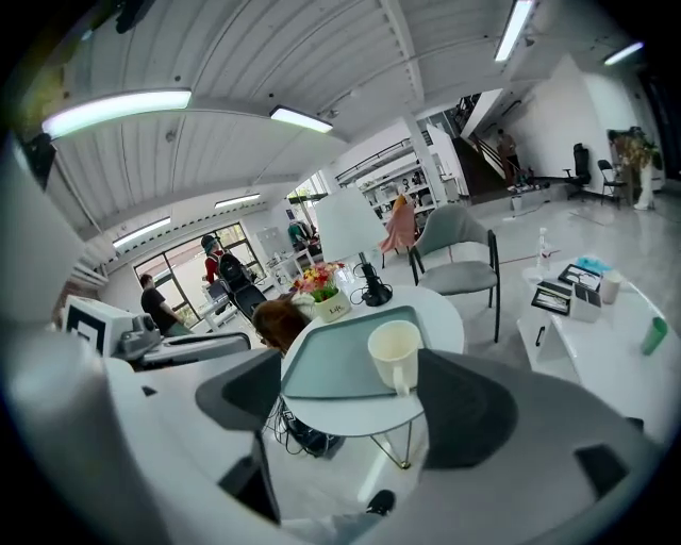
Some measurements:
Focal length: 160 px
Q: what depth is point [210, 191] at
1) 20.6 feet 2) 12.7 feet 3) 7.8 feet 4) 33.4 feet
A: 3) 7.8 feet
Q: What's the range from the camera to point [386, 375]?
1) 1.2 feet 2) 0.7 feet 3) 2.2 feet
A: 2) 0.7 feet
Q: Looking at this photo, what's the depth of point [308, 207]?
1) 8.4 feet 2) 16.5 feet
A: 2) 16.5 feet
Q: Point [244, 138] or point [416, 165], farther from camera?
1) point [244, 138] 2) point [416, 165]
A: 2) point [416, 165]
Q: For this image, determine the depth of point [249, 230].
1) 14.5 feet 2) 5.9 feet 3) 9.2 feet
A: 1) 14.5 feet
